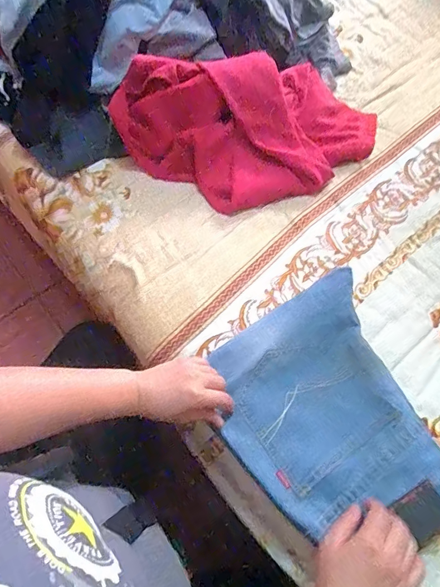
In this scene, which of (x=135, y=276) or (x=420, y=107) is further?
(x=420, y=107)

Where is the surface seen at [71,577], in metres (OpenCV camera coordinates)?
(-0.087, 0.165, 0.238)

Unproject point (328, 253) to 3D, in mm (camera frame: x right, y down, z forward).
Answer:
(170, -62, 642)

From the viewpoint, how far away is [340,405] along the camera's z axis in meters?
0.522

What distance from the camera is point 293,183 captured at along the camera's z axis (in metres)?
0.682

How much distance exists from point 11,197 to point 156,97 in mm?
340

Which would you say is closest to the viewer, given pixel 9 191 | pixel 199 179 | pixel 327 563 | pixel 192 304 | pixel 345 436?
pixel 327 563

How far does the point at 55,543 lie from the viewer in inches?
9.76

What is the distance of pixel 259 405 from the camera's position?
0.525 m

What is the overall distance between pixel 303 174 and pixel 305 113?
0.116 metres

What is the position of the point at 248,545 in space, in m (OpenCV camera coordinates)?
(0.037, 0.327, 0.531)

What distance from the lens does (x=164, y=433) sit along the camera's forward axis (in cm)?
55.0

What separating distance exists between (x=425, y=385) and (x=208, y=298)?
0.330 m

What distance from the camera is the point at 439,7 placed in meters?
0.896

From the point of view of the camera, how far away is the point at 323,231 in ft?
2.160

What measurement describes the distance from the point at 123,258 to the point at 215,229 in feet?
0.495

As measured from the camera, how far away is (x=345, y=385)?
528mm

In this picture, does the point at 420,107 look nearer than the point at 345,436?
No

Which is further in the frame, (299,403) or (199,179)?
(199,179)

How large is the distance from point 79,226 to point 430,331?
563 mm

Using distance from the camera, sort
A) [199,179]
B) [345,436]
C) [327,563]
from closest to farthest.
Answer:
[327,563] < [345,436] < [199,179]

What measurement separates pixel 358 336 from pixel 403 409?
0.336 ft

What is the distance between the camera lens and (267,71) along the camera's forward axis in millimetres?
677
